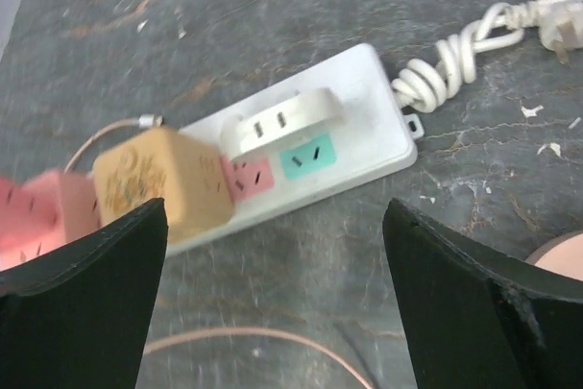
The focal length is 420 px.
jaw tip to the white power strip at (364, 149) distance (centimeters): 10.9
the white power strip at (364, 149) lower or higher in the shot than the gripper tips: higher
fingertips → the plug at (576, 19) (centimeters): 19.6
